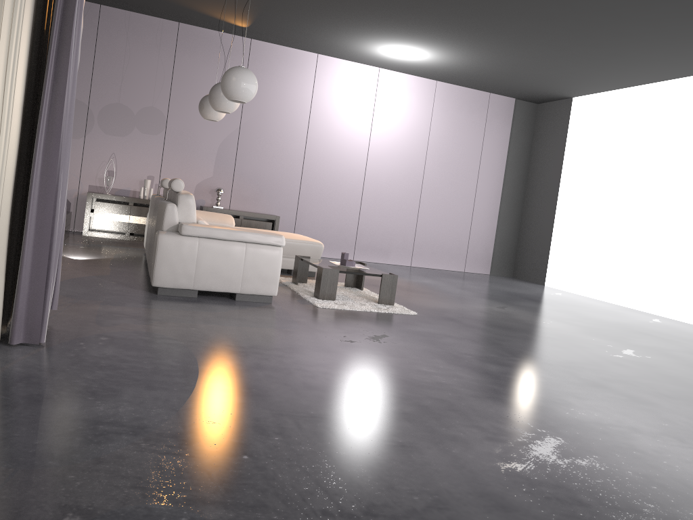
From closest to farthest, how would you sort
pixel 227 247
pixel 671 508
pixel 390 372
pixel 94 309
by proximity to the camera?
pixel 671 508 < pixel 390 372 < pixel 94 309 < pixel 227 247

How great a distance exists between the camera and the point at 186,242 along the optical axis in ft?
14.3

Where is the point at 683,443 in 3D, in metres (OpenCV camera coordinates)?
(1.45, 0.92, 2.59)

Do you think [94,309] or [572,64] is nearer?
[94,309]

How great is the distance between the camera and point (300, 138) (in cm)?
889

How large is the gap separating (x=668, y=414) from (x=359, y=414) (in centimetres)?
170

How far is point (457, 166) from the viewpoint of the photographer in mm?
9808

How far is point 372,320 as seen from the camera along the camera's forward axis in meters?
4.48

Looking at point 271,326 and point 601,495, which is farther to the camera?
point 271,326

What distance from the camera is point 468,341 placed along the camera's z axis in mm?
4188

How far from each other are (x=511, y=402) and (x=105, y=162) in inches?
267

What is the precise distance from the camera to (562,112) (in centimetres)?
963

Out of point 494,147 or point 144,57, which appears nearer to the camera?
point 144,57

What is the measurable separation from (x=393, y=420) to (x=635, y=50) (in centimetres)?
602

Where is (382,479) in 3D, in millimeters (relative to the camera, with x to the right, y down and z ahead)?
(112, 767, 1850)

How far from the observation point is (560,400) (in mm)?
3007

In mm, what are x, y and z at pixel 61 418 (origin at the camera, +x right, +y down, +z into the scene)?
(-936, 619, 1971)

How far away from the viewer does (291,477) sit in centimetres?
178

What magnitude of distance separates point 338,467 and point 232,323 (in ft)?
6.51

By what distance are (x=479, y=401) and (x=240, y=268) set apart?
225cm

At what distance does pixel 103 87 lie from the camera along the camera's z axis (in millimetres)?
7937

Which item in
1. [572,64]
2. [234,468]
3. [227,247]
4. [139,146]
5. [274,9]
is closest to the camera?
[234,468]

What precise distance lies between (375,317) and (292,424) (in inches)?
98.0
